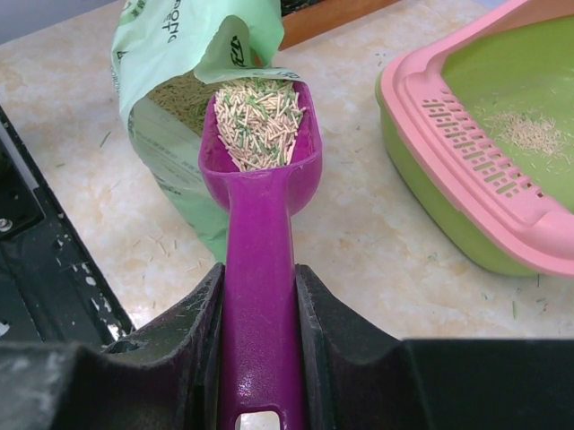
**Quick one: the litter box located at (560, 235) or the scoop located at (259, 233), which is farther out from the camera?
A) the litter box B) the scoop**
A)

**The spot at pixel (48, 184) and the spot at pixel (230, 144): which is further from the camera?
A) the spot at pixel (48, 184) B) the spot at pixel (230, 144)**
A)

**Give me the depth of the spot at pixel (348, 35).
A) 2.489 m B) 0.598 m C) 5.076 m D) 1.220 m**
B)

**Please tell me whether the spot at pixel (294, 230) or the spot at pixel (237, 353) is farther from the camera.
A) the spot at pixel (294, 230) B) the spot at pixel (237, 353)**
A)

